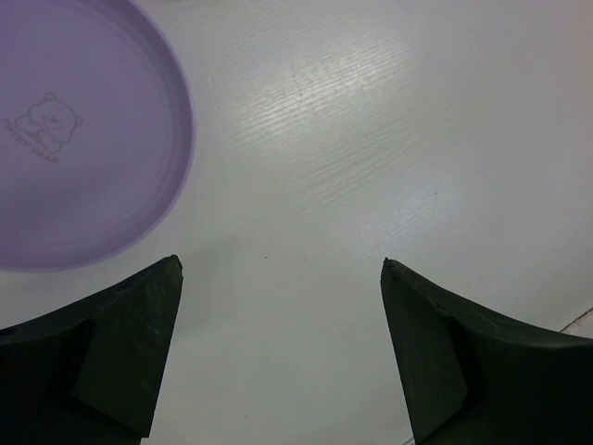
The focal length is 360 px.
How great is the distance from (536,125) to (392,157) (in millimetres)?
171

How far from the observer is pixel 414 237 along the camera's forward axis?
35.2 centimetres

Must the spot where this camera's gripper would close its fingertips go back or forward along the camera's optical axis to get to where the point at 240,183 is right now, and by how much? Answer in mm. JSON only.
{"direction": "forward", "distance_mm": 144}

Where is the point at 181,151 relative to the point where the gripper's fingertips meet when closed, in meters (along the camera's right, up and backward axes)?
(-0.081, 0.071, -0.117)

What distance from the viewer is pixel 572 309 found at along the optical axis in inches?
17.15

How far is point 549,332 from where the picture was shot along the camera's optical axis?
0.08 metres

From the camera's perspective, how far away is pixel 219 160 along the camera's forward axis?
0.938ft

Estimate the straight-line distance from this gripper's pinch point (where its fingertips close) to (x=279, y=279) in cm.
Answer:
17.2

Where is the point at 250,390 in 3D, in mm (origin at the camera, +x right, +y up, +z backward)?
(-45, -153, -330)

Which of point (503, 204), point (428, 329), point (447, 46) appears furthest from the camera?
point (503, 204)

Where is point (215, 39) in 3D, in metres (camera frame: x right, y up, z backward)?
(-0.063, 0.137, -0.270)

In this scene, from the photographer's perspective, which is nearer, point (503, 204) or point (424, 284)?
point (424, 284)

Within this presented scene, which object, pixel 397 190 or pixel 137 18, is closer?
pixel 137 18

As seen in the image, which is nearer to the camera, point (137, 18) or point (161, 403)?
point (137, 18)

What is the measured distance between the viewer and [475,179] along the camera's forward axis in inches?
14.18

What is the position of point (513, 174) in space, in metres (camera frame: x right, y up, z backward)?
(0.222, 0.050, -0.373)

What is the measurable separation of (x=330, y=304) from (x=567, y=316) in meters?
0.31

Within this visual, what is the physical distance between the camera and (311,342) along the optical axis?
0.34 m

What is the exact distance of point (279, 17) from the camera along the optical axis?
280mm

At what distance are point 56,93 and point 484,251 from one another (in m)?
0.40

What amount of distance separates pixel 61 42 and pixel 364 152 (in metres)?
0.24

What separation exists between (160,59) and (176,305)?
0.19 m

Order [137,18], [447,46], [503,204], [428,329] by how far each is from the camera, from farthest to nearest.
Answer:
[503,204] → [447,46] → [137,18] → [428,329]

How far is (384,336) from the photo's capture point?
1.188 feet

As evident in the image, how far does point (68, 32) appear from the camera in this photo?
23.7 cm

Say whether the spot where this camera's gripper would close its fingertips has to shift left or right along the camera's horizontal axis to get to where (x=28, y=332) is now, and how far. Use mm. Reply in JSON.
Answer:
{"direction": "left", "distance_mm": 49}

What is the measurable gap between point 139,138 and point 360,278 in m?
0.22
